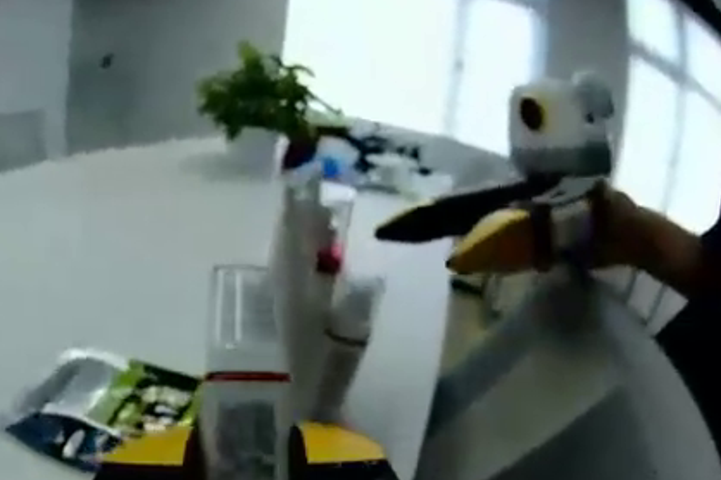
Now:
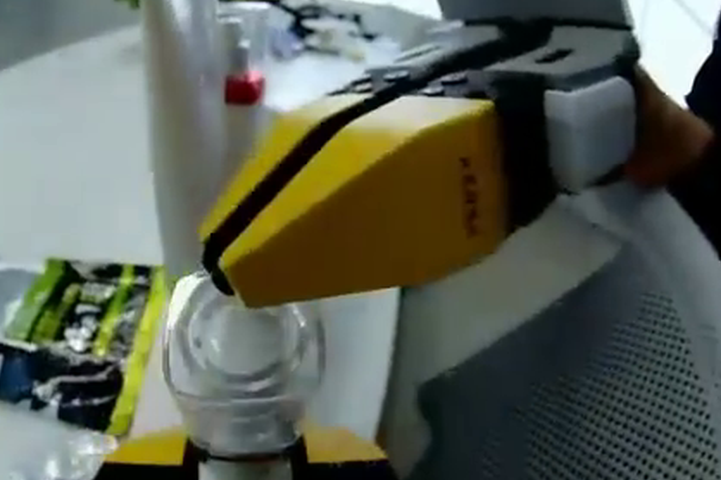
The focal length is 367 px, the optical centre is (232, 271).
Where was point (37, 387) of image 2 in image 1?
hidden
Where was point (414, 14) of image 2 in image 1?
[468, 146]
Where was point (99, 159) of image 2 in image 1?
[179, 275]
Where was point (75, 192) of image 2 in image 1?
[156, 302]
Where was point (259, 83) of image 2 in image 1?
[340, 257]
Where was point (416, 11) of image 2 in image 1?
[469, 142]
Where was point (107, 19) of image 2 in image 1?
[187, 125]
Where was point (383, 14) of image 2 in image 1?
[440, 146]
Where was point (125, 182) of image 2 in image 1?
[202, 302]
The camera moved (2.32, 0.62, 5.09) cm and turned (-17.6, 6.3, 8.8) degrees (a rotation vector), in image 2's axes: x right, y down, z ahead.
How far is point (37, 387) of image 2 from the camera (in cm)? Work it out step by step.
In image 1: hidden, so can't triangulate
Estimated depth: about 17.6 cm
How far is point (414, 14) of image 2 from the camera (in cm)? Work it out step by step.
In image 1: (468, 146)
Lens distortion: too large to triangulate
Estimated depth: about 155.4 cm
